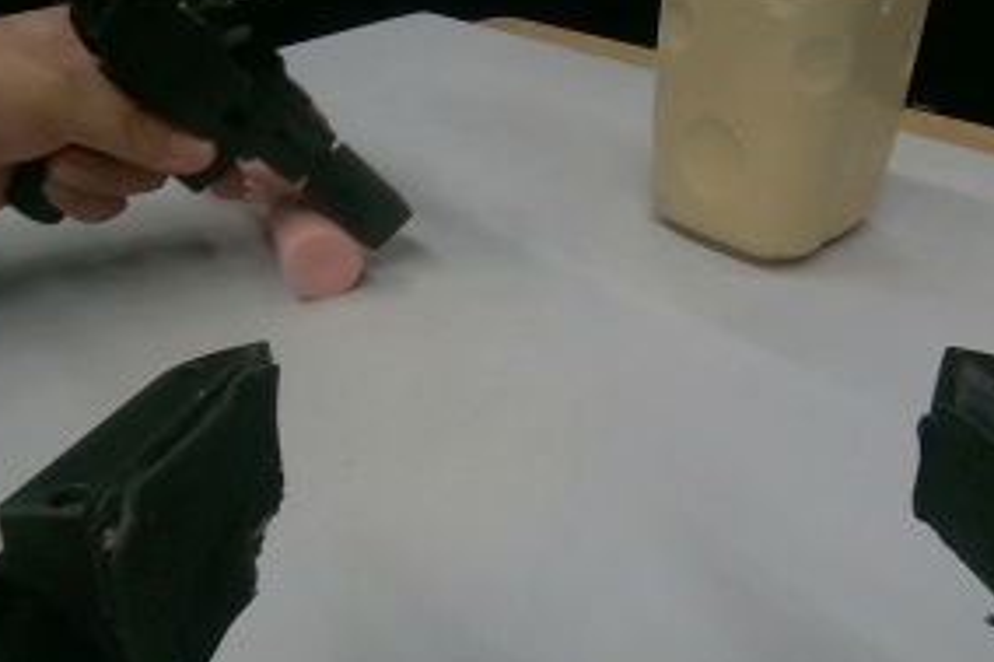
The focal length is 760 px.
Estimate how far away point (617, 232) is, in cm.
34.5
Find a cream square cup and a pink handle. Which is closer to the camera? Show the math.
Cream square cup: at (785, 89), depth ~ 26.9 cm
Pink handle: at (313, 257), depth ~ 30.2 cm
Depths: 26.9 < 30.2
Closer to the camera: cream square cup
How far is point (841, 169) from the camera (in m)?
0.295
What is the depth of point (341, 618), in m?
0.190
